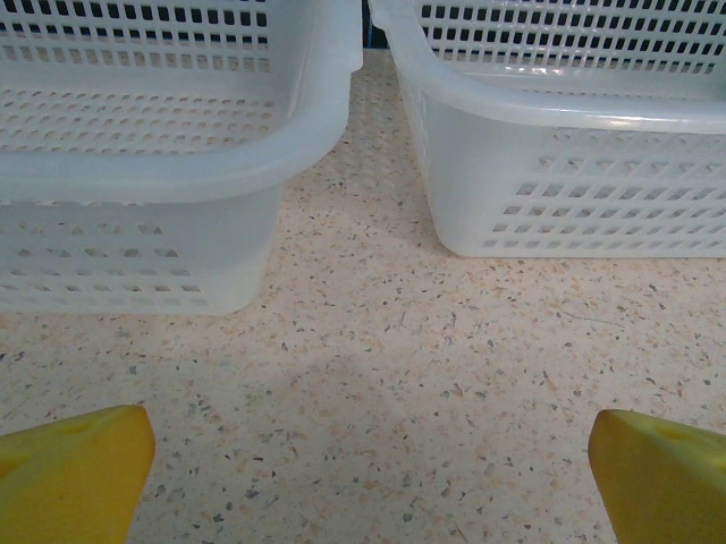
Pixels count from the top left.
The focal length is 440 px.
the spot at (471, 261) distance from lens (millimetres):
226
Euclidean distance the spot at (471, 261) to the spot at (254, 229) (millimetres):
122
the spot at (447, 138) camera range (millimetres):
153
